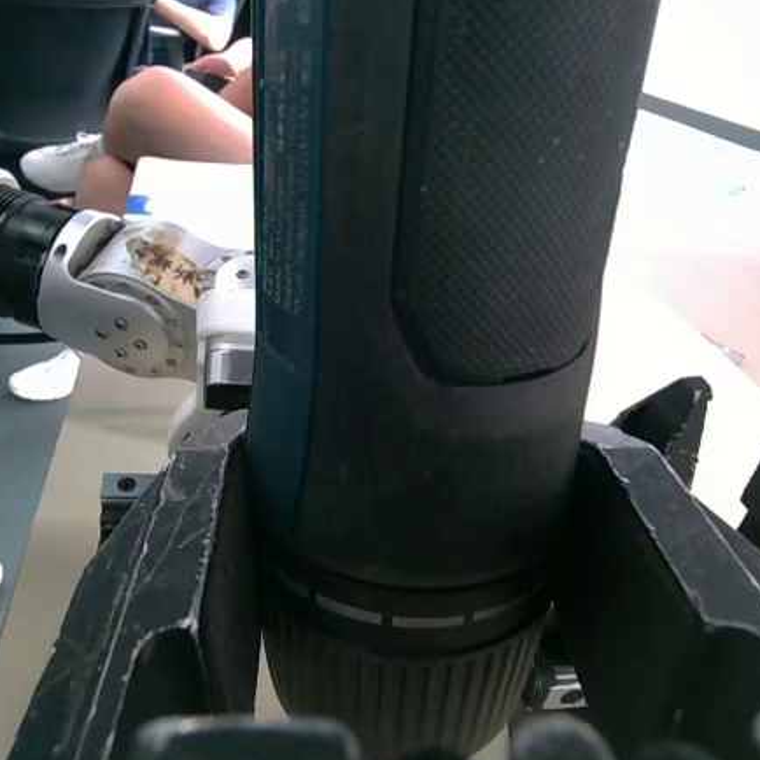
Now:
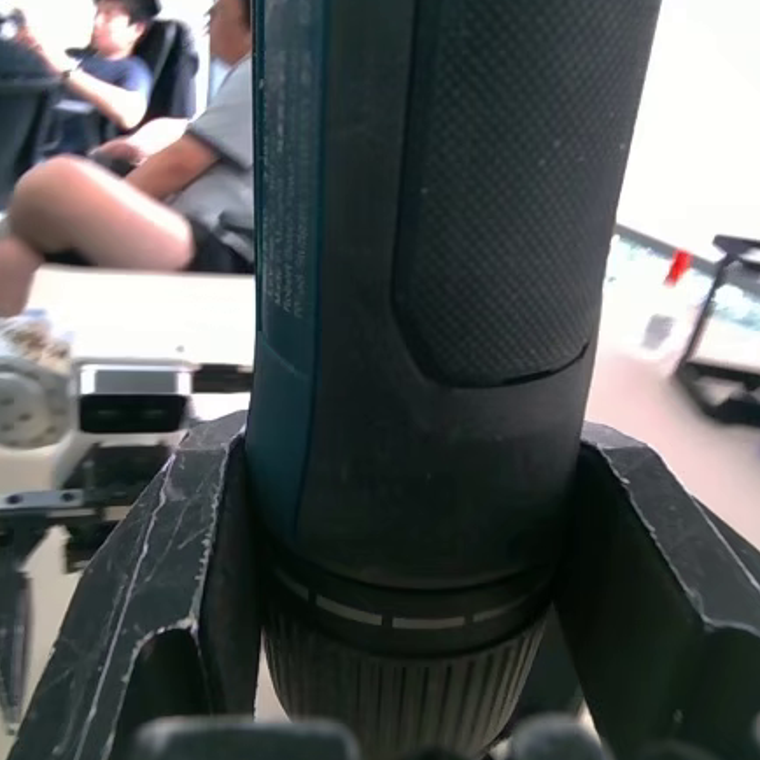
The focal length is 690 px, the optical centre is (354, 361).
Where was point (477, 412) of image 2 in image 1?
on the gripper
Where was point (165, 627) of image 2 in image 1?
on the gripper
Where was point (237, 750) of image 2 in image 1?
on the gripper
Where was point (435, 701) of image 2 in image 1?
on the gripper
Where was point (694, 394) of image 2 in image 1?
out of view
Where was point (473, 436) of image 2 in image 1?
on the gripper
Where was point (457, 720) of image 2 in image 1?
on the gripper
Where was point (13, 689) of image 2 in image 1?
hidden
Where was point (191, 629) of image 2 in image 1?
on the gripper
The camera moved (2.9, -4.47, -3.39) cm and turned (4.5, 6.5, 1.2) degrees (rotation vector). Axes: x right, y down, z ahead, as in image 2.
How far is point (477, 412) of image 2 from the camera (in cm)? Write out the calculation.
In image 1: it moves with the camera, so can't triangulate
Depth by eye ~ 6.4 cm
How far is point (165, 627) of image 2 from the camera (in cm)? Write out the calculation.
In image 1: it moves with the camera, so can't triangulate
Depth by eye ~ 5.7 cm
